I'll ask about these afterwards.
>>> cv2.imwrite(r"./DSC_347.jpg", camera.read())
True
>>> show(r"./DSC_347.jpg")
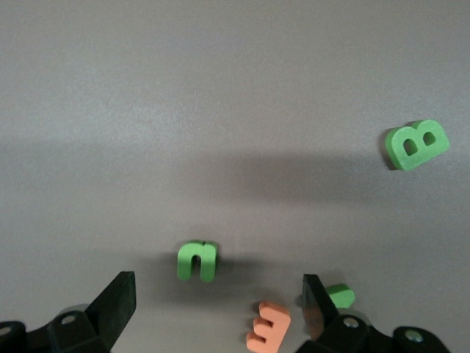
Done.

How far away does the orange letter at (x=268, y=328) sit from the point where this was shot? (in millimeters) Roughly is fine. approximately 181 millimetres
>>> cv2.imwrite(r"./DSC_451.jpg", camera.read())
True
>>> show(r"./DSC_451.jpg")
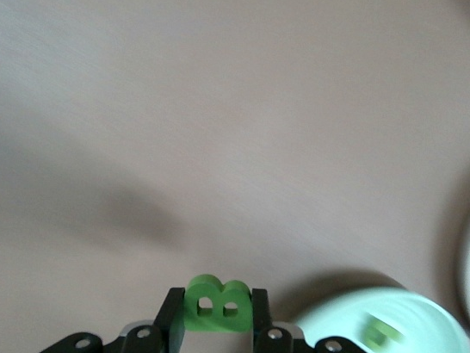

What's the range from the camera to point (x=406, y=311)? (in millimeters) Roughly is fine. approximately 248 millimetres
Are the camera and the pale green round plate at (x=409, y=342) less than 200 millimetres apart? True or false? false
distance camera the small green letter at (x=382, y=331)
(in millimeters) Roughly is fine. approximately 255 millimetres
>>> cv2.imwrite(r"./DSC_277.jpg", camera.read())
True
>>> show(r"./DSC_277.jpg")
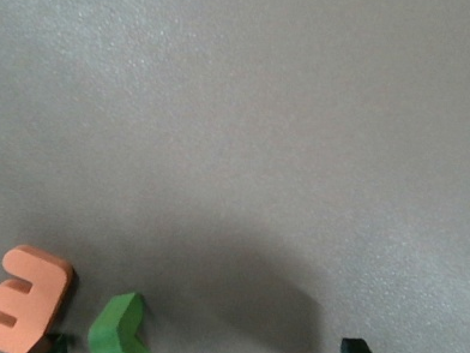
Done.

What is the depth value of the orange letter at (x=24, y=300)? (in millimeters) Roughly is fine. approximately 145 millimetres
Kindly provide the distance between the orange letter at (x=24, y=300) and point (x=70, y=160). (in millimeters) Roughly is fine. approximately 47 millimetres
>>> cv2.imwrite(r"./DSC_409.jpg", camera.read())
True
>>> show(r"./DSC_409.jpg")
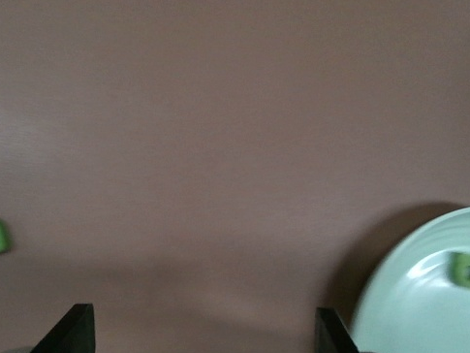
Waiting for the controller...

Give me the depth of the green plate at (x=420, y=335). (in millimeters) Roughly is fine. approximately 257 millimetres
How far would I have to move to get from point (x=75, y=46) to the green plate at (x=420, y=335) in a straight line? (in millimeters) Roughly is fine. approximately 298 millimetres
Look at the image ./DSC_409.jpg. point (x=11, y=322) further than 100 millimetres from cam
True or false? true
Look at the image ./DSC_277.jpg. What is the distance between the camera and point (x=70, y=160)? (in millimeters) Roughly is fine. approximately 147 millimetres
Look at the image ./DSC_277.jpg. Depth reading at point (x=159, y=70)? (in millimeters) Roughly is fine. approximately 148 millimetres
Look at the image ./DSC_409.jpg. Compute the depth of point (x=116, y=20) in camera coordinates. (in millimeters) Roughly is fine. approximately 240 millimetres
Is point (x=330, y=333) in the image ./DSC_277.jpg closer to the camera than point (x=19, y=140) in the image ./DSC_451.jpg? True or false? true
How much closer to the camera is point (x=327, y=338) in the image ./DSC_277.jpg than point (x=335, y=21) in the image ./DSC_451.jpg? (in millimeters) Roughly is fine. 70 millimetres
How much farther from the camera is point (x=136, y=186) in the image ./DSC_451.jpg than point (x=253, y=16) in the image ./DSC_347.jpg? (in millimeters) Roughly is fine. 44 millimetres
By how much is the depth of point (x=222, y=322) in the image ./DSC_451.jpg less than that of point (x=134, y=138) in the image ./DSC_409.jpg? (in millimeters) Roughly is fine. 89 millimetres
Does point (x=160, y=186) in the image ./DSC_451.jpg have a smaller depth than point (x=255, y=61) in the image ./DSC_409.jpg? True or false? true
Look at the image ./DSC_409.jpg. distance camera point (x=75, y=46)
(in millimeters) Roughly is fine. approximately 234 millimetres
